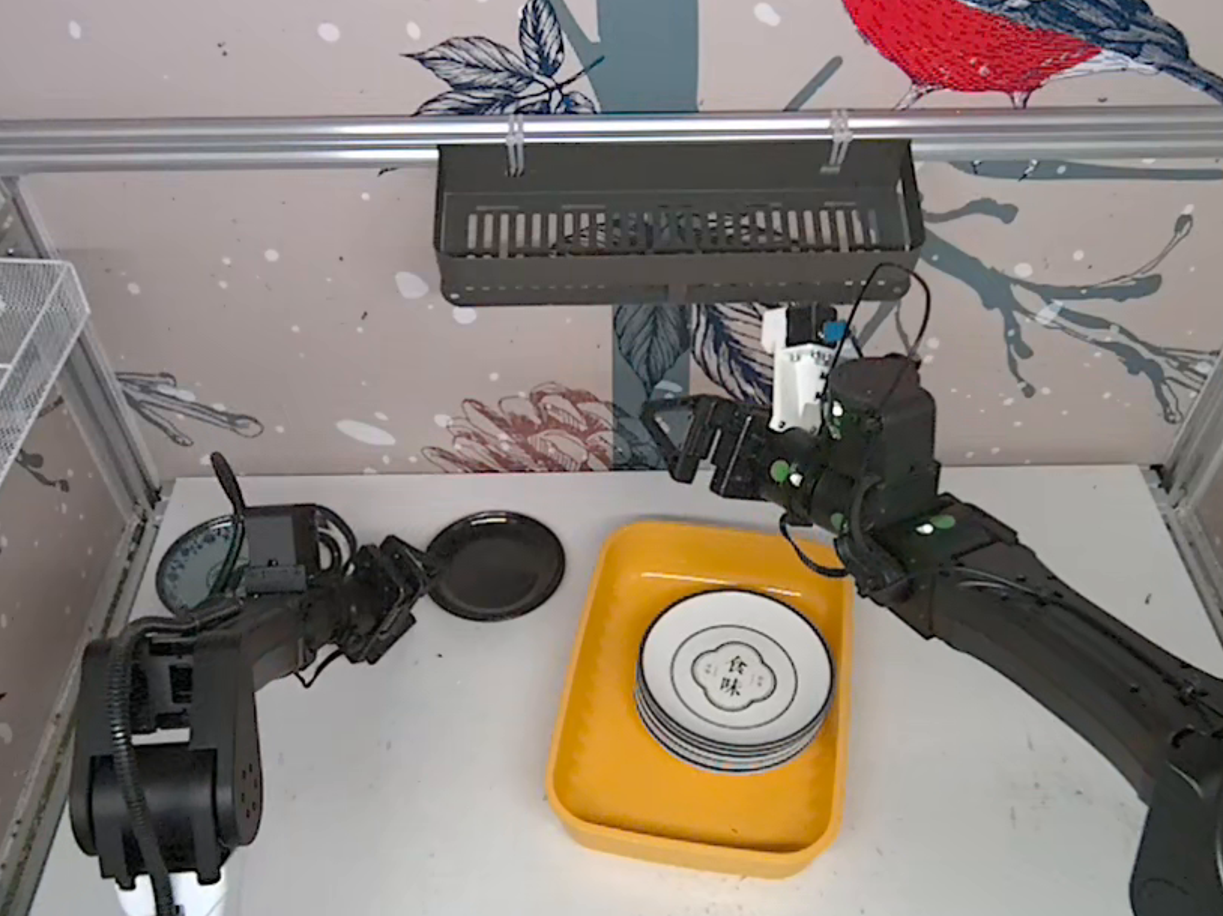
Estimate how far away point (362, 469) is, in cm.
125.5
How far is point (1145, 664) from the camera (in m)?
0.56
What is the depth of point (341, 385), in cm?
117.9
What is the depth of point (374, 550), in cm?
100.4
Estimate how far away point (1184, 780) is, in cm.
49.5
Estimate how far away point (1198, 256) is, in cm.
105.5
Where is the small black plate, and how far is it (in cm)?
(489, 565), 113.4 cm
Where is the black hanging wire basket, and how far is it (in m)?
(520, 221), 0.952 m
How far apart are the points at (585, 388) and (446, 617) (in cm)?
29.9
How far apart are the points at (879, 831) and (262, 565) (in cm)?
57.6
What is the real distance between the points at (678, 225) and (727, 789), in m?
0.54
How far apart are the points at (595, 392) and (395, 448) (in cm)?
24.0
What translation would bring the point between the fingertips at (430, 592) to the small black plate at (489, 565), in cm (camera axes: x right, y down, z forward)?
5.4, -2.7, 4.0
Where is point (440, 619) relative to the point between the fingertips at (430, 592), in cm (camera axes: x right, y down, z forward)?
1.0, 2.7, 0.3
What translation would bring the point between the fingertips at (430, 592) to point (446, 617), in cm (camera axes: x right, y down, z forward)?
1.6, 2.6, 0.3
